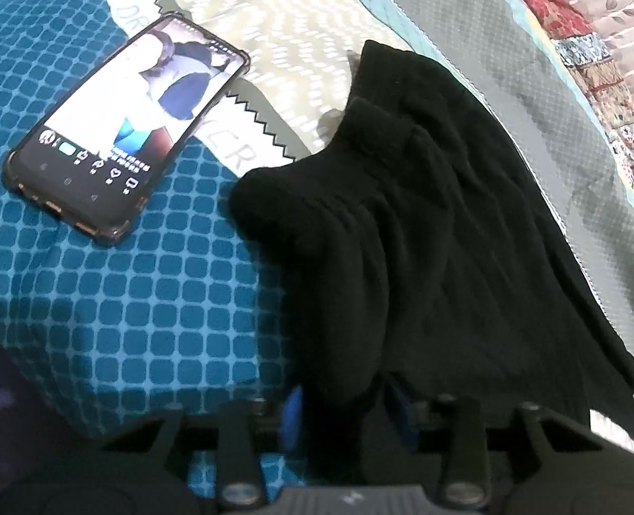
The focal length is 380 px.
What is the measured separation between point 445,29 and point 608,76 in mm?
604

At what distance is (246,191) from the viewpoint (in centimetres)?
17.3

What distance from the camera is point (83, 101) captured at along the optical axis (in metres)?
0.153

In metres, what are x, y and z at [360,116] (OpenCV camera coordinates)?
(0.026, -0.089, 0.226)

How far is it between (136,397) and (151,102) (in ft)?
0.477

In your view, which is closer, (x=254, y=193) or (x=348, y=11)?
(x=254, y=193)

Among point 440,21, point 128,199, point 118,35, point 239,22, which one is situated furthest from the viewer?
point 440,21

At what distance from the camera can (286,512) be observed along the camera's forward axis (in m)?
0.051

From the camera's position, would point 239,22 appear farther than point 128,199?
Yes

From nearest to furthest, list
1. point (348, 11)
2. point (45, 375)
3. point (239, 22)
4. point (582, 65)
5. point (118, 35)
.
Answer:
point (45, 375) → point (118, 35) → point (239, 22) → point (348, 11) → point (582, 65)

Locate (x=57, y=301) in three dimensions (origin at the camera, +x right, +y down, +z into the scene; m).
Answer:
(-0.108, 0.015, 0.129)

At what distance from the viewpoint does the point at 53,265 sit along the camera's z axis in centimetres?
13.3

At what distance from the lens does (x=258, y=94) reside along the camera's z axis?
22.5cm

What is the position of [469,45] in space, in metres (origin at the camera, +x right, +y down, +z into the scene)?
(0.226, -0.338, 0.488)

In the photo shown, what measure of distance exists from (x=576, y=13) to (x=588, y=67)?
0.181m

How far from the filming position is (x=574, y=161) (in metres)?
0.509

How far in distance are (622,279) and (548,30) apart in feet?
1.976

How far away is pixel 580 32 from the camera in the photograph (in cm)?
65.8

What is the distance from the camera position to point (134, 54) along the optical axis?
0.178m

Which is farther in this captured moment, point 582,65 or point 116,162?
point 582,65

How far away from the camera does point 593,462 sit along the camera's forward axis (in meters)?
0.052

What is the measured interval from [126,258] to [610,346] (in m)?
0.544

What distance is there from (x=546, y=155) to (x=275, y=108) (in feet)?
1.599
